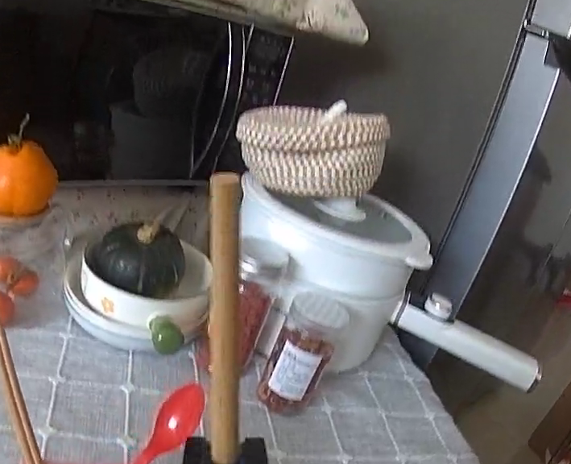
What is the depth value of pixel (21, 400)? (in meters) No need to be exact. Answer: 0.23 m
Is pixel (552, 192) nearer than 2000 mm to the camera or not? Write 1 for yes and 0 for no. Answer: 1
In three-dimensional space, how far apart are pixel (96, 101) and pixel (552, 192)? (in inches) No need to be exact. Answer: 28 in
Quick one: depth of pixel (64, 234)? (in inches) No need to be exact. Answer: 23 in
